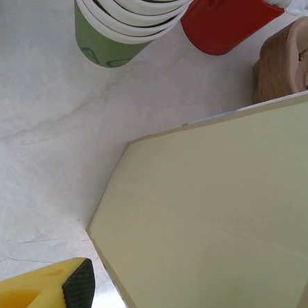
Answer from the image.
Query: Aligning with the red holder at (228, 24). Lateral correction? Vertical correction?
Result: right by 6.4 cm and up by 8.3 cm
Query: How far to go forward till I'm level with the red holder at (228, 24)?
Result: 26.1 cm
